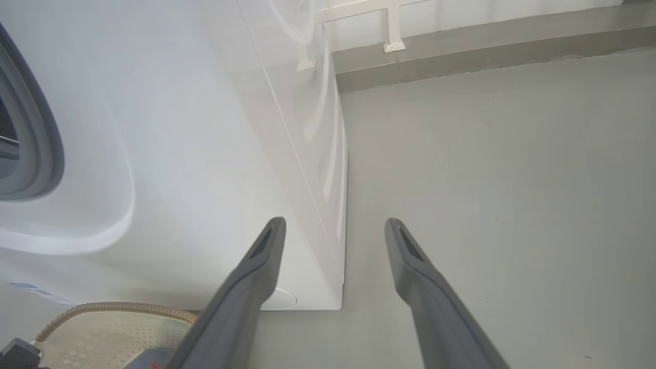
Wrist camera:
[request] Tell me the distance between the camera and the grey rubber gasket at pixel [48, 149]. Measure in mm. Number only.
[reply] 199
[request] Tell me the distance between the camera and the spot at [578, 186]. Measure in mm. Number only.
[reply] 471
[request] Tell me the distance between the camera and the spot at [298, 156]. Measure in mm. Number only.
[reply] 247
